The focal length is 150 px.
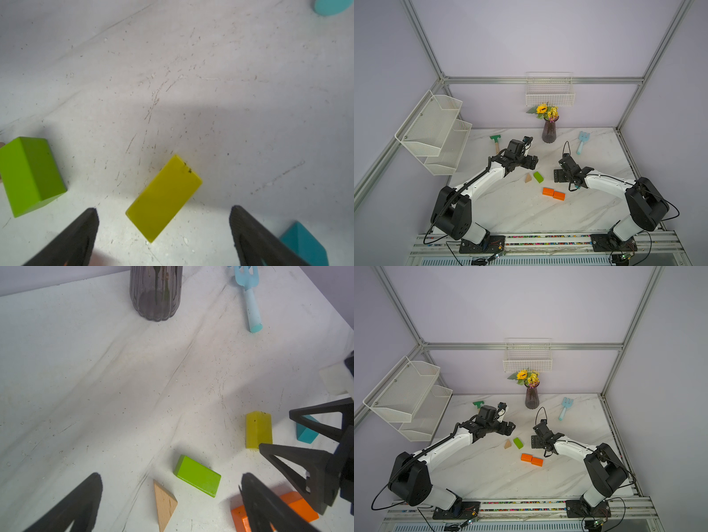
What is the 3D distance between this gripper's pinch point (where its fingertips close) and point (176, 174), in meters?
0.03

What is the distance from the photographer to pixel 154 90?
156 millimetres

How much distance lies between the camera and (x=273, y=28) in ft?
0.53

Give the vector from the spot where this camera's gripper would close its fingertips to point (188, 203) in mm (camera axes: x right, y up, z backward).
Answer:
(20, -13, -48)

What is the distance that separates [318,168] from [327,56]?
0.328 ft

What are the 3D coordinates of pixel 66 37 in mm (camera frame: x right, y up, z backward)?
(-134, 108, -165)

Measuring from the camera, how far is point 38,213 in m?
0.14

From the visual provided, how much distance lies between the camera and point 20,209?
0.12m

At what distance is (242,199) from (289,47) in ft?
0.48

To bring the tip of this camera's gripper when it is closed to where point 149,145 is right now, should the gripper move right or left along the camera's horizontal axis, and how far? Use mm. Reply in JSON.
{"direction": "left", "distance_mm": 19}

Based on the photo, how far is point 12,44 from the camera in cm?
16.6

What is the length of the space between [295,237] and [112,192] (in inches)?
6.36

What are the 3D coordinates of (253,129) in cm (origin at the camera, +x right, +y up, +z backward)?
(7.2, 0.3, -15.1)

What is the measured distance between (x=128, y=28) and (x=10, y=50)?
0.508 ft

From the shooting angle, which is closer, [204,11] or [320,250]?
[320,250]

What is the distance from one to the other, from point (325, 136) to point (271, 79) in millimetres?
66

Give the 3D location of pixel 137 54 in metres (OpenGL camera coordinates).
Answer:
(-0.045, 0.082, -0.161)

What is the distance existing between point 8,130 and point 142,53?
0.18 m

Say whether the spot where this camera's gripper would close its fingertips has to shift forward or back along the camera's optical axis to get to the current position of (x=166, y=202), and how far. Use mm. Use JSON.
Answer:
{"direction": "forward", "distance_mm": 22}

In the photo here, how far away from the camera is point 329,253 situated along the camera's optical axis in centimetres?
13.9

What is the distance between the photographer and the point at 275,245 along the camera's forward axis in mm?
69

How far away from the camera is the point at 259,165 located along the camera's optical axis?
0.483 feet

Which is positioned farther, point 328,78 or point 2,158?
point 328,78

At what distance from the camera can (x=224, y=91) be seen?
0.15 m
